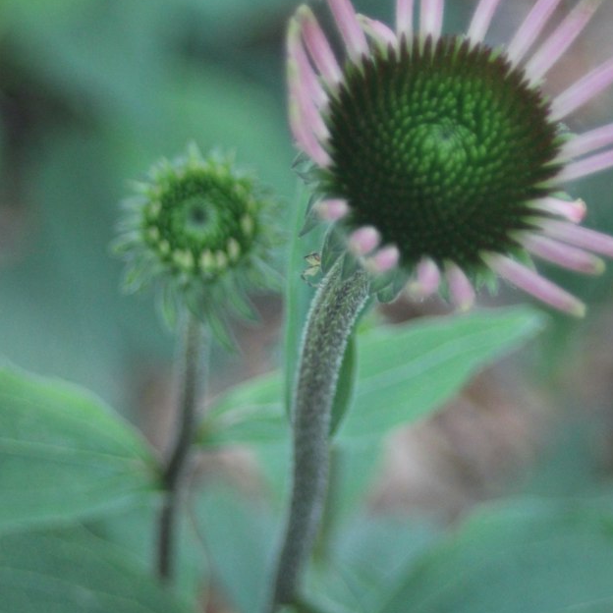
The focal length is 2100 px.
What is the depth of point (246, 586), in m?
0.36
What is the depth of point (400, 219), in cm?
21.4
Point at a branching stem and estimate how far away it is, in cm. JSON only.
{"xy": [316, 417], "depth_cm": 23.4}
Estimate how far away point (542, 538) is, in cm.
30.1
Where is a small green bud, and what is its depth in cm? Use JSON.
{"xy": [198, 237], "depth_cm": 25.0}
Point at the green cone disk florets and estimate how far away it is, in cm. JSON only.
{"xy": [439, 148], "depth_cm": 21.5}
